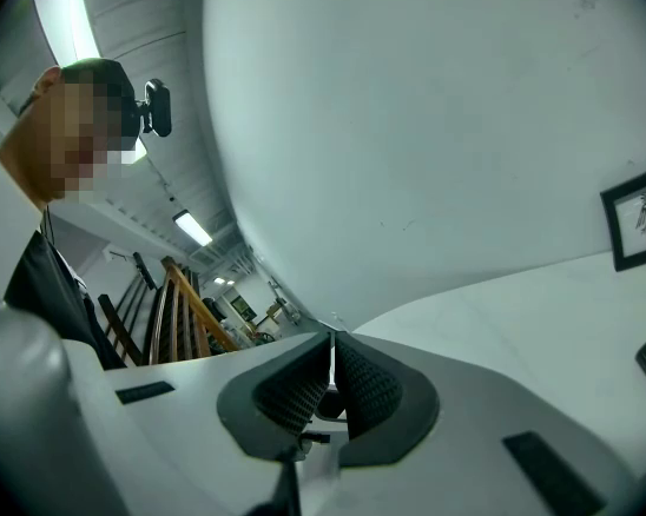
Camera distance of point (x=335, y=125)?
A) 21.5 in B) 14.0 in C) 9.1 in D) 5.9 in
B
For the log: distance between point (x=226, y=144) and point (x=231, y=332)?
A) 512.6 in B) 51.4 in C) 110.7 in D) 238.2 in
C
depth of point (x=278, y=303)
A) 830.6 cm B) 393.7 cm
B
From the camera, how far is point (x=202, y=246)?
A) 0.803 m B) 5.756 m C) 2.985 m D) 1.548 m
C
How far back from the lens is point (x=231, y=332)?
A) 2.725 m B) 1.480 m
A
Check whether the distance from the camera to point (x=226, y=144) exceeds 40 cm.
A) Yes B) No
A
